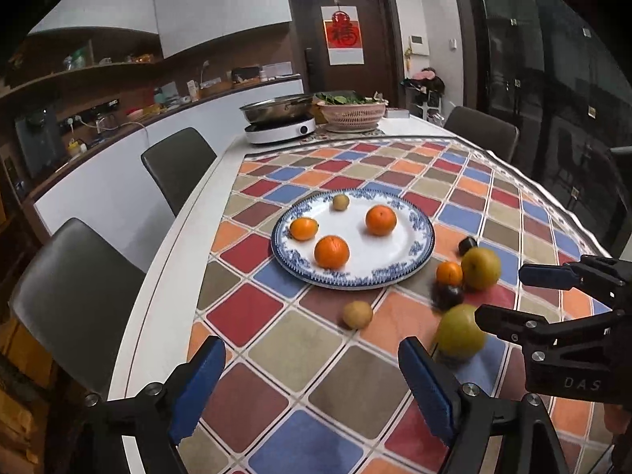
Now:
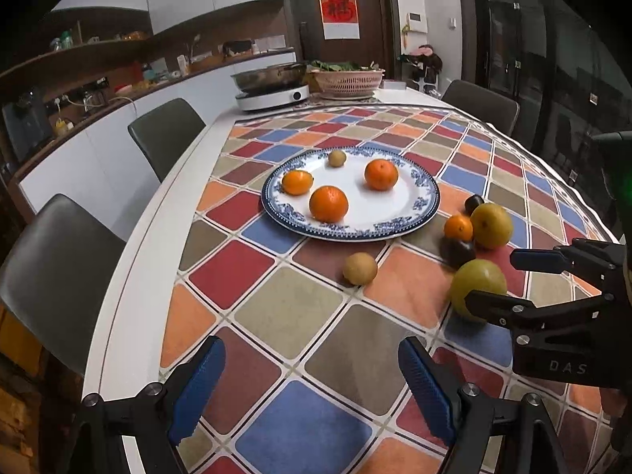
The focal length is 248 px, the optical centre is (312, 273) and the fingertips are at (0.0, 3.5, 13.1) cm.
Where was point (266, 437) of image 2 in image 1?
[274, 454]
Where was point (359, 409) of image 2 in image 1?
[353, 433]
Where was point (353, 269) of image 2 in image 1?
[351, 315]
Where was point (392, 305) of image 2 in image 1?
[385, 346]
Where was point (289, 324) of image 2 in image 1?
[295, 362]
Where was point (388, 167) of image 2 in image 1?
[387, 215]
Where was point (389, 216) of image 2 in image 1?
[387, 263]
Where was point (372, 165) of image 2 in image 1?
[372, 212]
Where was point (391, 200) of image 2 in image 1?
[389, 245]
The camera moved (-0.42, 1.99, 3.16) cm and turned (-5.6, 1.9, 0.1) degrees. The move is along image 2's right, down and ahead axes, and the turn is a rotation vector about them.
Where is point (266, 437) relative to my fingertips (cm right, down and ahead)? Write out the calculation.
Same point in image 1: (274, 454)
Lens distortion: too large to triangulate
Depth by eye ≈ 13.5 cm
Right of the camera ≈ -3.0 cm
Down from the camera ≈ 10.8 cm
From the fingertips = (right, down, depth) − fingertips = (-3.0, 10.8, 13.5) − (0.0, 3.5, 13.1) = (-3.0, 7.3, 0.4) cm
Between the fingers? no
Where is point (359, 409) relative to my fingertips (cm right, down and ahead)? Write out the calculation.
Same point in image 1: (353, 433)
Lens distortion: too large to triangulate
Depth by eye ≈ 14.2 cm
Right of the camera ≈ 3.1 cm
Down from the camera ≈ 8.8 cm
From the fingertips = (right, down, depth) − fingertips = (3.1, 8.8, 14.2) − (0.0, 3.5, 13.1) = (3.1, 5.3, 1.1) cm
Between the fingers? no
